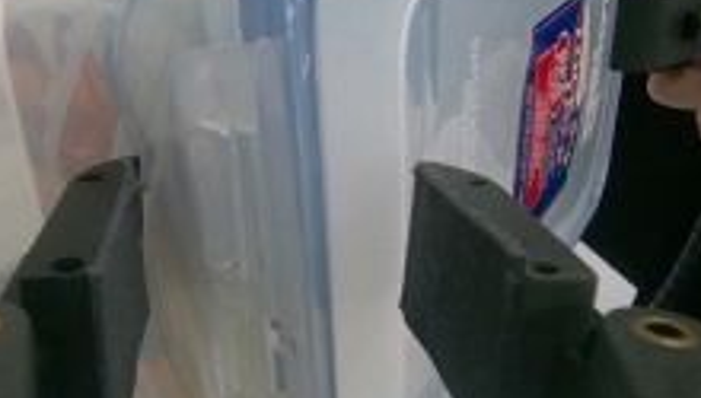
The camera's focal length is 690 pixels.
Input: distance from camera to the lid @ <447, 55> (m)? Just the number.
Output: 0.152
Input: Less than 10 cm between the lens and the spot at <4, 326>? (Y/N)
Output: Y
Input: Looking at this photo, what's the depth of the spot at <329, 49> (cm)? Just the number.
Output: 10.3
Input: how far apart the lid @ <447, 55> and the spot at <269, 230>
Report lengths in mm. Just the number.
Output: 66
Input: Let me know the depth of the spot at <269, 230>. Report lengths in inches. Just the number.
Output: 4.2
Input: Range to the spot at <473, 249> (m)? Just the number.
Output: 0.096
